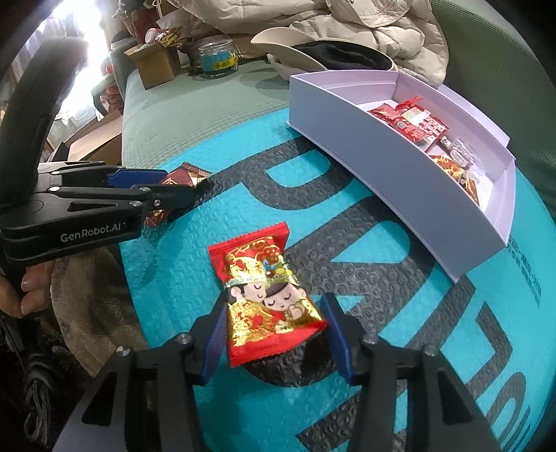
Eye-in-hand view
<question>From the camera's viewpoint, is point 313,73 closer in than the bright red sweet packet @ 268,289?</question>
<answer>no</answer>
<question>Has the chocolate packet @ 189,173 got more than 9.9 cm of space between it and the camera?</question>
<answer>yes</answer>
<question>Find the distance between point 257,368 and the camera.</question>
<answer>approximately 10.6 cm</answer>
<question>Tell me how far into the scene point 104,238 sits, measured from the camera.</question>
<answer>approximately 8.4 cm</answer>
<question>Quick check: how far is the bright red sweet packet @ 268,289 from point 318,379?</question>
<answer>approximately 6.1 cm</answer>
